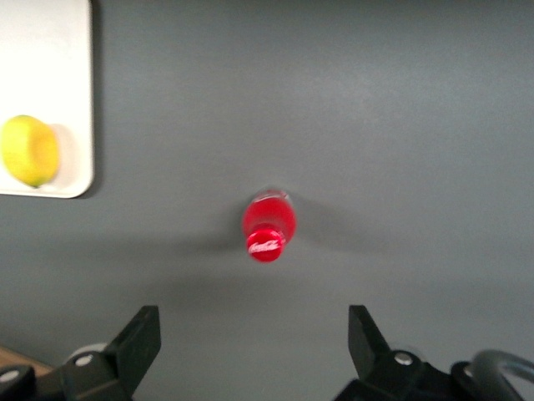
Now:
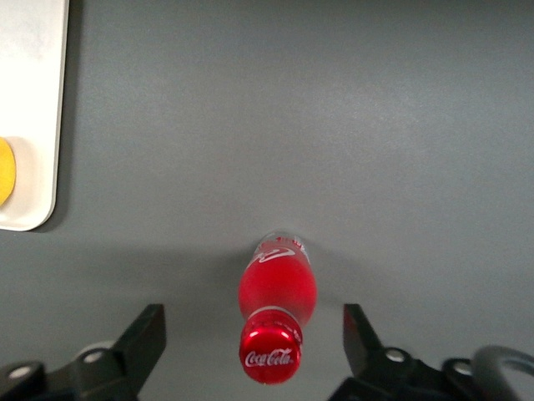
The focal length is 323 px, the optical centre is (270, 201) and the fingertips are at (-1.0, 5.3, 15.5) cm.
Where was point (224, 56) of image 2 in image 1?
[219, 50]
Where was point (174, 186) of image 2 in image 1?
[185, 157]
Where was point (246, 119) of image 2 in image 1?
[239, 101]
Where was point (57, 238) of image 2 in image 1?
[95, 203]
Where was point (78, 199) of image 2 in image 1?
[111, 170]
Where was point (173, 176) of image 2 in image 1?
[183, 149]
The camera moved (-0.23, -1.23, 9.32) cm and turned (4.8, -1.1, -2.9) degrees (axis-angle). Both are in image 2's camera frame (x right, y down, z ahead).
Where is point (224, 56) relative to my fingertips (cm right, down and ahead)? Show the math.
Match in image 1: (219, 50)
Lens distortion: small
Without the rotation = (219, 50) rotated by (-4.8, 1.1, 2.9) degrees = (234, 80)
Parallax in y = 80 - 56 = 24 px
Pixels from centre = 80 - 201 = -121 px
Depth = (focal length × move down - pixels from centre × move ahead) / parallax = (323 × (-1.23) - (-121) × 9.32) / 24 = (-397.29 - (-1127.72)) / 24 = 730.43 / 24 = 30.4 cm
Right of the camera = (x - centre x) × depth / focal length = (224 - 270) × 30.4 / 323 = -4.3 cm
Down from the camera = (y - centre y) × depth / focal length = (56 - 201) × 30.4 / 323 = -13.6 cm
Offset = (right, down, depth) - fingertips = (-4.3, -13.6, 30.4) - (-1.0, 5.3, 15.5) = (-3.3, -18.9, 14.9) cm
Between the fingers? no
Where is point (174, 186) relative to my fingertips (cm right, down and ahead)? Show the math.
Match in image 1: (185, 157)
Lens distortion: small
Without the rotation = (185, 157) rotated by (-4.8, 1.1, 2.9) degrees = (194, 180)
Parallax in x = 194 - 174 = 20 px
Pixels from centre = 194 - 270 = -76 px
Depth = (focal length × move right - pixels from centre × move ahead) / parallax = (323 × (-0.23) - (-76) × 9.32) / 20 = (-74.29 - (-708.32)) / 20 = 634.03 / 20 = 31.7 cm
Right of the camera = (x - centre x) × depth / focal length = (174 - 270) × 31.7 / 323 = -9.4 cm
Down from the camera = (y - centre y) × depth / focal length = (186 - 201) × 31.7 / 323 = -1.5 cm
Offset = (right, down, depth) - fingertips = (-9.4, -1.5, 31.7) - (-1.0, 5.3, 15.5) = (-8.4, -6.8, 16.2) cm
Between the fingers? no
